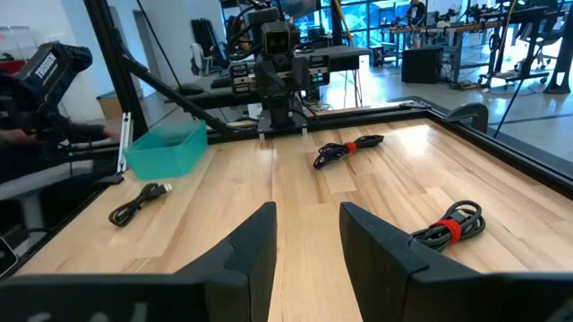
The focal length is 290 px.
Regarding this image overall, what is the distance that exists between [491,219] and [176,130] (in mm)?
636

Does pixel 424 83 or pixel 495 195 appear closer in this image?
pixel 495 195

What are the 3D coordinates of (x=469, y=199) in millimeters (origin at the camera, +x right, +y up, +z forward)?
(257, -50, 397)

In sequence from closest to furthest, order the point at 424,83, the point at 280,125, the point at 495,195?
the point at 495,195 < the point at 280,125 < the point at 424,83

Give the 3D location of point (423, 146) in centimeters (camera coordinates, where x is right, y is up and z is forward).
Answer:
(27.9, 3.4, 57.5)

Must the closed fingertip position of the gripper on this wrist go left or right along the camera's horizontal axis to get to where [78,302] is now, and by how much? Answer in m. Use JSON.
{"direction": "left", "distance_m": 0.036}

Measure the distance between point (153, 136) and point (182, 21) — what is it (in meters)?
5.11

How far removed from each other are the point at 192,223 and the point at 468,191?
404mm

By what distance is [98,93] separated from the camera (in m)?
4.87

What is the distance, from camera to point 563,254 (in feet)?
0.97

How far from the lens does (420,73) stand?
4722 mm

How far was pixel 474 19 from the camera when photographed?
4.04 meters

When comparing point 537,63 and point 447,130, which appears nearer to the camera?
point 447,130

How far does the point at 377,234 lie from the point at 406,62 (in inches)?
211.37

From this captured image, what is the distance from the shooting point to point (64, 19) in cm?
424.5

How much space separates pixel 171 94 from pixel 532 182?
2.386 feet

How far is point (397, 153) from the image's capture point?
56.1cm

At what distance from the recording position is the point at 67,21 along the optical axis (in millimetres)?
4267

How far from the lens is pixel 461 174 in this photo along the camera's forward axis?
0.46 m

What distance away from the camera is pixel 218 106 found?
3.570 ft

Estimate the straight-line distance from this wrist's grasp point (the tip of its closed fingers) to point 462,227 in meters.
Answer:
0.28

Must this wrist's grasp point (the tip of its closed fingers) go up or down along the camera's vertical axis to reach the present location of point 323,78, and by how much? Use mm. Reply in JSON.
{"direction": "up", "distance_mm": 182}

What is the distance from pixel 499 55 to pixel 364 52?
3.94 m

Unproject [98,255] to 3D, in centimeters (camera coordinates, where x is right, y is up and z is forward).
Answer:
(-24.9, -12.4, 38.6)

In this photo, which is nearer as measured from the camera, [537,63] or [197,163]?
[197,163]

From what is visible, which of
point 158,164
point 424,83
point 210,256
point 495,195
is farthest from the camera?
point 424,83

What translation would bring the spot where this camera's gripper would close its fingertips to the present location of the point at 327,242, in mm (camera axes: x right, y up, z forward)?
(42, -79, 245)
